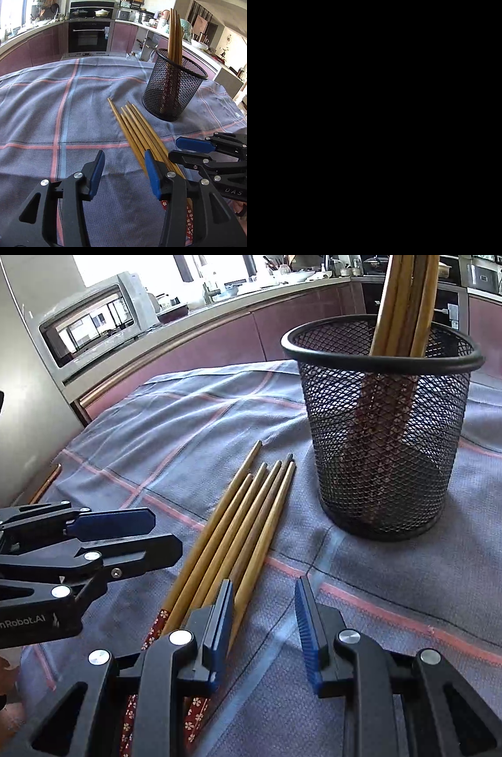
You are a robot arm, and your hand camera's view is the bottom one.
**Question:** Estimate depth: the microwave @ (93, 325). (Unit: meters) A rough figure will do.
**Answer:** Its depth is about 0.59 m.

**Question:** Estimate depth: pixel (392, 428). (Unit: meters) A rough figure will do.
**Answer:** Its depth is about 0.09 m.

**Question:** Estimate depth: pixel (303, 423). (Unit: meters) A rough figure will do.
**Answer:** Its depth is about 0.22 m.

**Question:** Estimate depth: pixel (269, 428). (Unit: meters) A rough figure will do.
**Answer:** Its depth is about 0.23 m.

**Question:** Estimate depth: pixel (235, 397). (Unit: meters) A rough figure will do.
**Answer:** Its depth is about 0.29 m.

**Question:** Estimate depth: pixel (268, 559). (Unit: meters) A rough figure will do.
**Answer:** Its depth is about 0.15 m.

